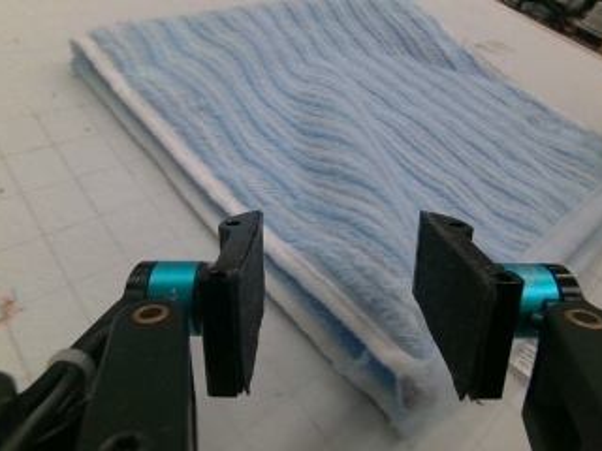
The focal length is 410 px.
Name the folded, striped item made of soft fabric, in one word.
Towel
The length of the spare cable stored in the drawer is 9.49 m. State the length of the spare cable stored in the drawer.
The spare cable is 9.49 m long.
Looking at this photo, what's the depth of pixel (x=392, y=111), in mm? No need to be exact.
247 millimeters
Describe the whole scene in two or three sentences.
A folded blue and white striped towel lies on a pale surface marked with grid lines. Two black gripper fingers with teal metallic parts are open on either side of the towel's near corner. Some dark, indistinct items are visible in the top right corner.
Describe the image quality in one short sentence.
The image is somewhat soft and grainy, with low contrast.
